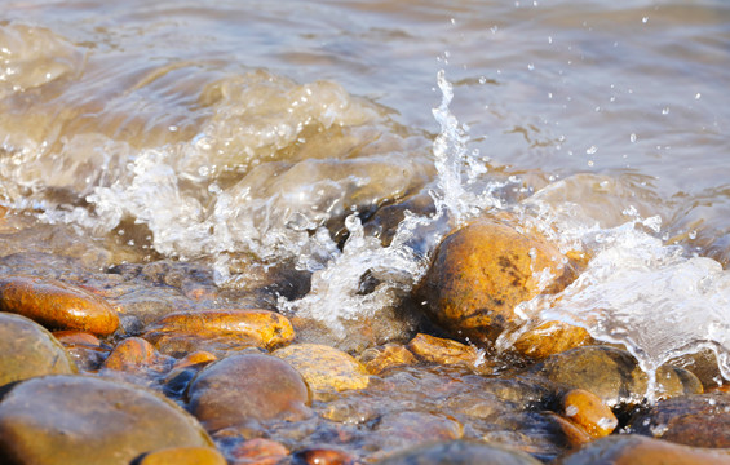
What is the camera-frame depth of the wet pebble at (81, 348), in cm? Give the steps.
Opposite edges: (64, 330), (95, 371)
True span across the line of sight ~ 20.0 cm
Span in the image = sqrt((95 - 64)**2 + (371 - 330)**2) = 51 px
Focal length ~ 730 px
Depth = focal length * true span / span in the image = 730 * 20.0 / 51 = 286.3 cm
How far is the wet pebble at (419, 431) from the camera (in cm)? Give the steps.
Opposite edges: (377, 452), (464, 432)
True span across the line of sight ~ 30.8 cm
Span in the image = sqrt((464 - 377)**2 + (452 - 432)**2) = 89 px
Depth = focal length * true span / span in the image = 730 * 30.8 / 89 = 252.6 cm
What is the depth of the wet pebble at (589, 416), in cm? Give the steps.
Opposite edges: (564, 394), (614, 429)
True span across the line of sight ~ 23.0 cm
Span in the image = sqrt((614 - 564)**2 + (429 - 394)**2) = 61 px
Depth = focal length * true span / span in the image = 730 * 23.0 / 61 = 275.2 cm
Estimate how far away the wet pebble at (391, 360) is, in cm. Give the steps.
Opposite edges: (362, 364), (410, 351)
True span across the line of sight ~ 22.1 cm
Span in the image = sqrt((410 - 362)**2 + (364 - 351)**2) = 50 px
Depth = focal length * true span / span in the image = 730 * 22.1 / 50 = 322.7 cm
